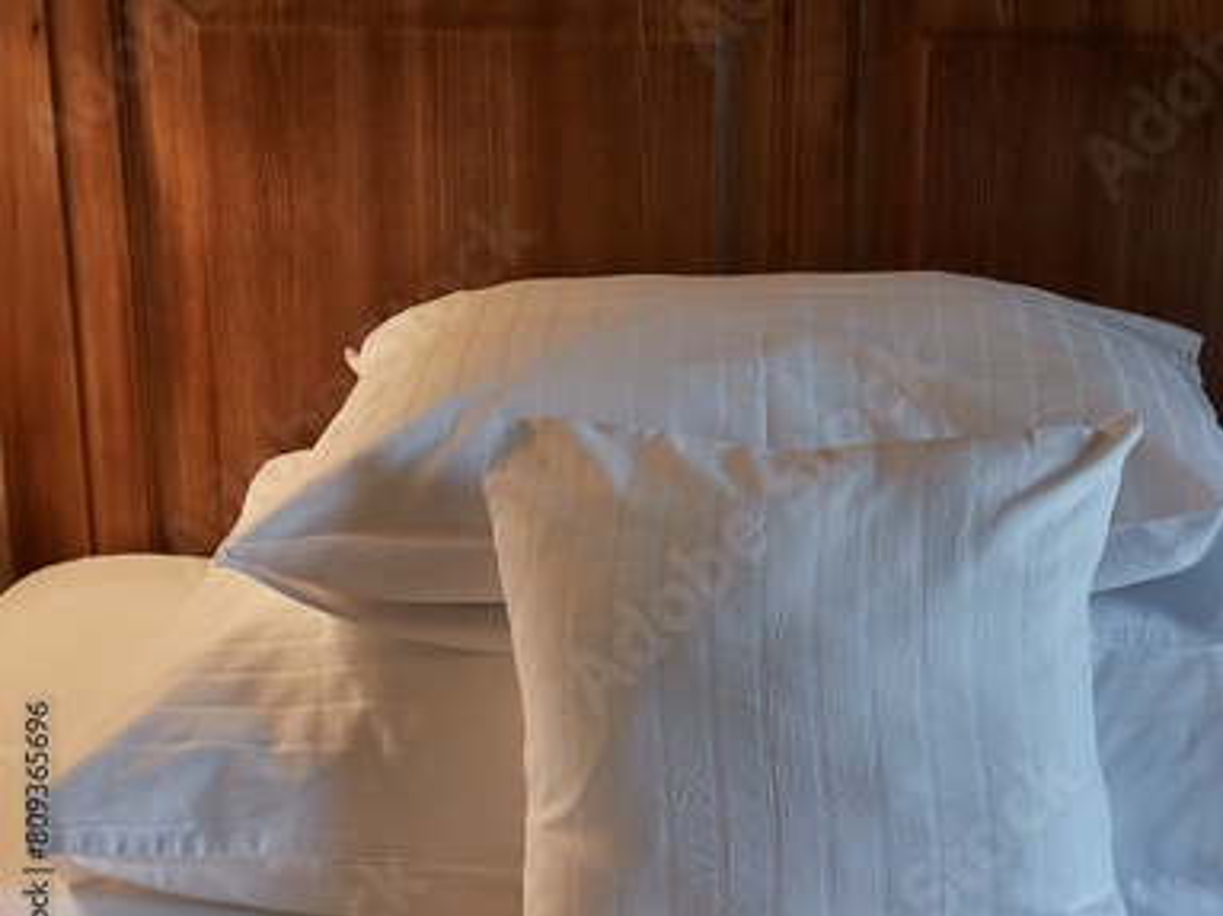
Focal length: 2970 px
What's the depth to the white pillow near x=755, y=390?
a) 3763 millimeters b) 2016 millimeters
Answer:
b
